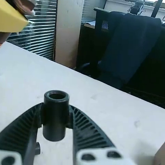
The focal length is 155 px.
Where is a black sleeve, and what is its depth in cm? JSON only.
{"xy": [56, 103], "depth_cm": 11.2}
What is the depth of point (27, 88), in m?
0.380
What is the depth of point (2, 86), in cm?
37.3
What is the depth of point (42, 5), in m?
0.931
